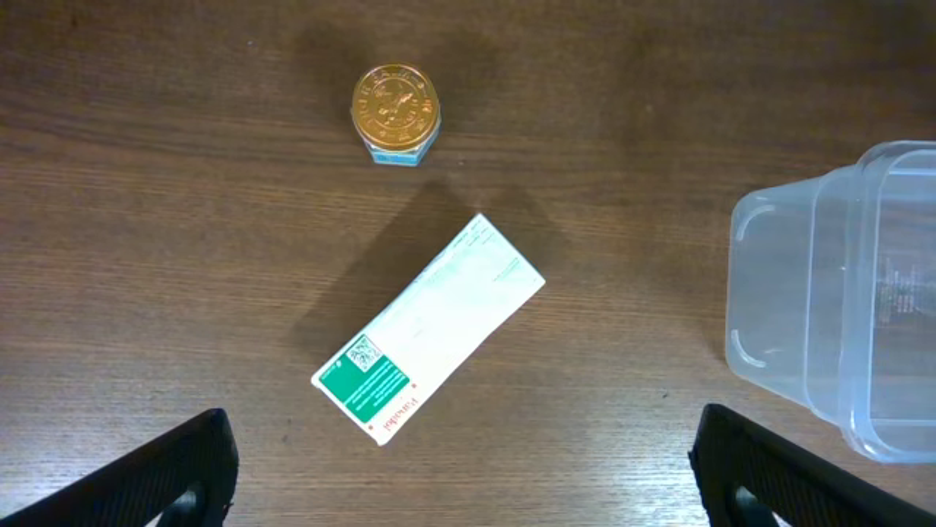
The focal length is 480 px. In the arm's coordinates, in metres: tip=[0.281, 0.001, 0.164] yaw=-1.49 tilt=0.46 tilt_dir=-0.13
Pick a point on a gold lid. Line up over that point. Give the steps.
Gold lid: at (395, 107)
Going straight down, the gripper lands at: (438, 329)
Gap right in the picture ≈ -0.022 m
Gap up in the picture ≈ 0.104 m
Picture right, in the arm's axes = (cos(yaw), sin(yaw)) = (cos(-1.49), sin(-1.49)) = (0.081, -0.997)
Picture up, in the arm's axes = (-sin(yaw), cos(yaw)) = (0.997, 0.081)
Move = gap right × picture right + gap up × picture up = -0.022 × (0.081, -0.997) + 0.104 × (0.997, 0.081) = (0.102, 0.030) m
Goal = tip + move = (0.281, 0.001) + (0.102, 0.030) = (0.383, 0.031) m
Distance to move = √(0.102² + 0.030²) = 0.106 m
Lined up before moving (within 0.02 m)? 0.106 ≥ 0.02, so no
